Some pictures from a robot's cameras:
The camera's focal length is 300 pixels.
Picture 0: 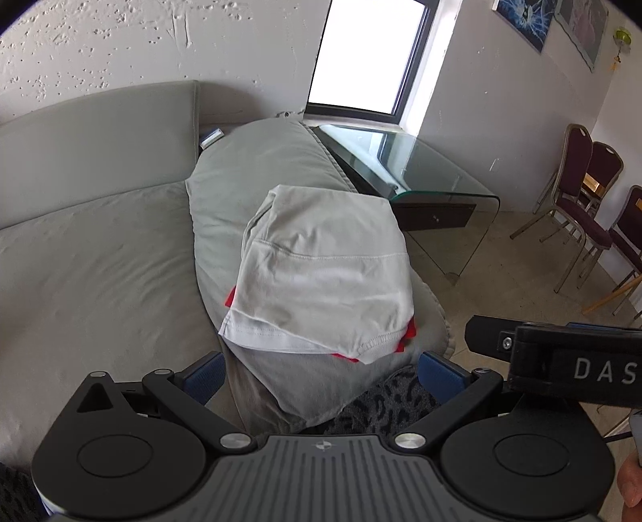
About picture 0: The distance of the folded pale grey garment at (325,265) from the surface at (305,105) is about 73.2 centimeters.
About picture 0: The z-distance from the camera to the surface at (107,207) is 52.1 centimeters.
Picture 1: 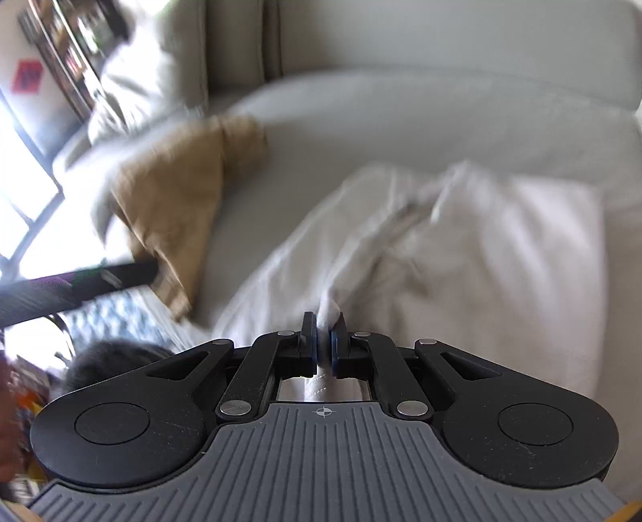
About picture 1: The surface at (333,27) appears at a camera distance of 55.5 centimeters.
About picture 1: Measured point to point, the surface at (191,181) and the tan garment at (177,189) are 1.9 centimeters apart.
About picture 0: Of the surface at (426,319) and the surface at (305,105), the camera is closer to the surface at (426,319).
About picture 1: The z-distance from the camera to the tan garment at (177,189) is 29.7 centimeters.
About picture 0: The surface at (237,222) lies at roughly 48.5 centimeters from the camera.
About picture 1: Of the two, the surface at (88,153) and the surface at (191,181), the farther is the surface at (88,153).
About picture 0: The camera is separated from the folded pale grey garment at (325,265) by 34.4 centimeters.
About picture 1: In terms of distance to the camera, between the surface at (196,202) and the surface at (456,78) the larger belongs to the surface at (456,78).
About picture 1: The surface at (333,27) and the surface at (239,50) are 27.4 centimeters apart.
